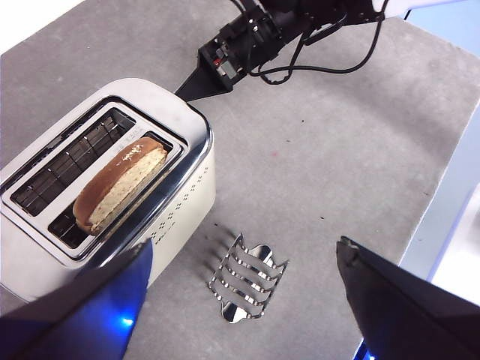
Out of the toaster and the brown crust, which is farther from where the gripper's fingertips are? the toaster
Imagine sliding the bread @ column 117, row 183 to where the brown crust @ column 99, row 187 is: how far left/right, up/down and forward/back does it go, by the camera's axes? left by 1.2 cm, down by 0.3 cm, back by 0.8 cm
